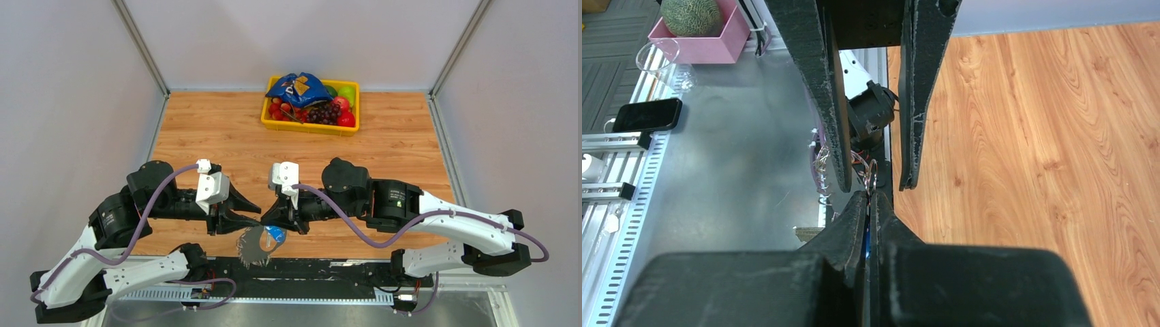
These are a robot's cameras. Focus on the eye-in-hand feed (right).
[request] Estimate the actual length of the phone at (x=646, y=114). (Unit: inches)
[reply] The longest visible dimension of the phone at (x=646, y=114) is 5.9 in.
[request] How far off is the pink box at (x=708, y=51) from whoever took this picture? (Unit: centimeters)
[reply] Looking through the camera, the pink box at (x=708, y=51) is about 64.4 cm away.
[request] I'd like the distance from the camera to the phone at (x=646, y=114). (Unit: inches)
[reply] In camera coordinates, the phone at (x=646, y=114) has a depth of 24.8 in.
